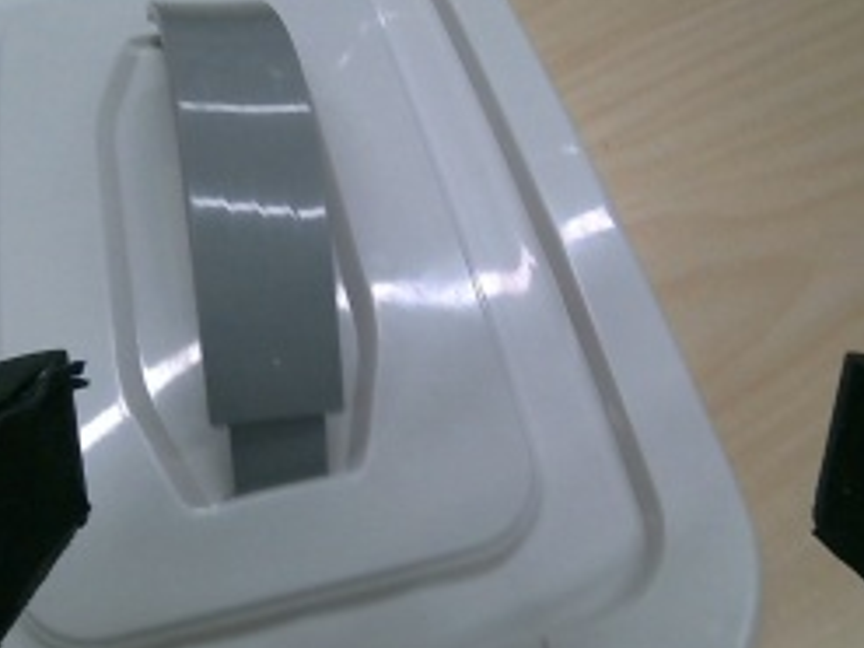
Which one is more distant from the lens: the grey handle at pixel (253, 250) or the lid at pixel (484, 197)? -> lid
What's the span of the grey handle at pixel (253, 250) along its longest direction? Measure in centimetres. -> 9.4
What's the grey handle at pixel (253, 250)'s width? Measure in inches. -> 1.0
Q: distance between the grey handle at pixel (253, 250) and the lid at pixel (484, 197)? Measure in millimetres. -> 68
